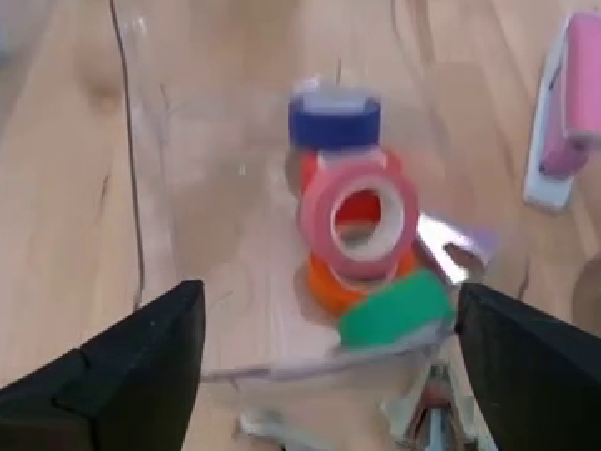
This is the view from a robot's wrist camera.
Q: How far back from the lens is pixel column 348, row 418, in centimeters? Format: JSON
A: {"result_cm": 30.0}
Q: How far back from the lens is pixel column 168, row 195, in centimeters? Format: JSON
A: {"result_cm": 36.3}
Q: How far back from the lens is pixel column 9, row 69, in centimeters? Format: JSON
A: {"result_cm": 40.9}
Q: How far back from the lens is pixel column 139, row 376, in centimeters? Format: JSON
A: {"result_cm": 7.0}
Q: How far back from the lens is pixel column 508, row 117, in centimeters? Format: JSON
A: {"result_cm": 41.5}
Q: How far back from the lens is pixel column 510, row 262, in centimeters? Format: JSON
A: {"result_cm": 35.4}
